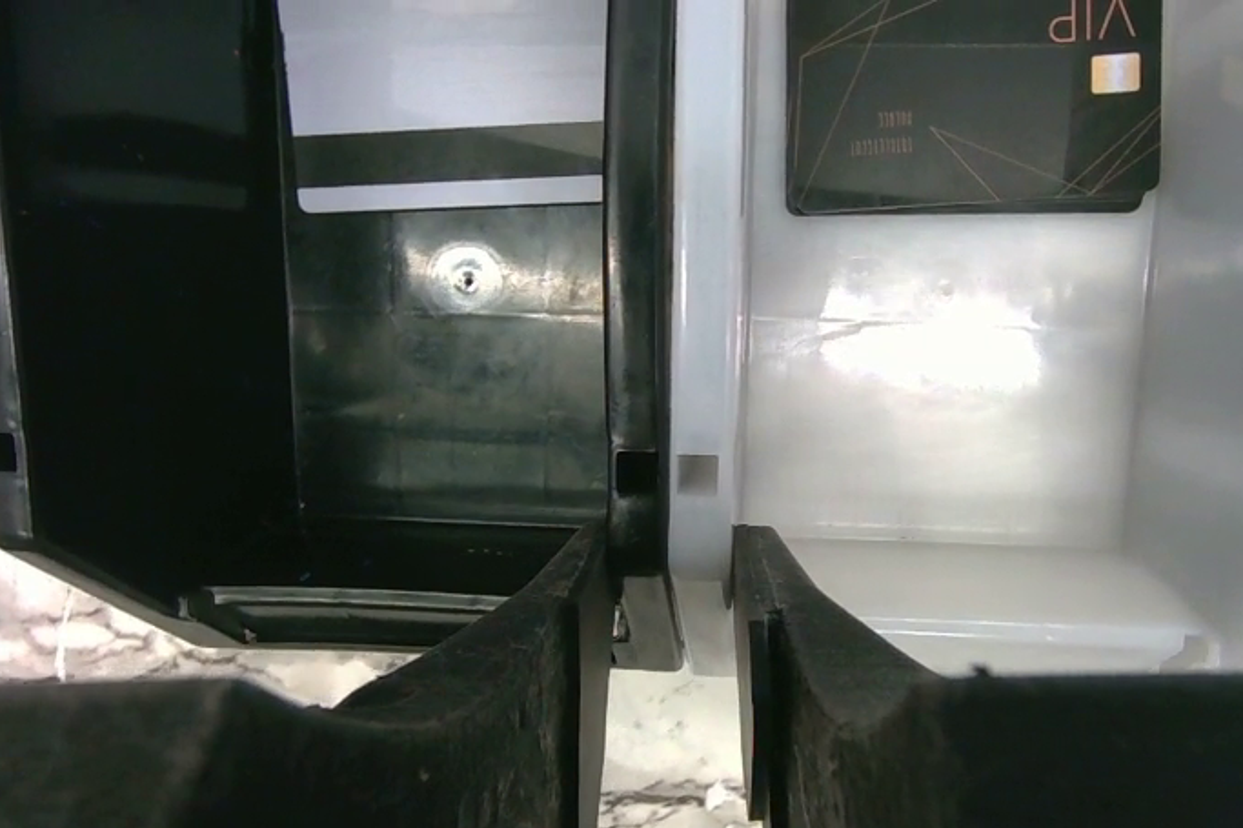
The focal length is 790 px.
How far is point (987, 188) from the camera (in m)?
0.186
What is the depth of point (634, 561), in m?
0.134
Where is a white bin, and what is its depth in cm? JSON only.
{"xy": [1069, 426], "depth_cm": 19.9}
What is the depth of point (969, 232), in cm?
19.1
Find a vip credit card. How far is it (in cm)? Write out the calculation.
Pixel: (978, 104)
Edges: (788, 107), (1160, 107)
Size in the image = 1160 − 788 = 372 px
Physical size ≈ 8.6 cm
Depth = focal length × physical size ÷ size in the image = 790 × 8.6 ÷ 372 = 18.3 cm
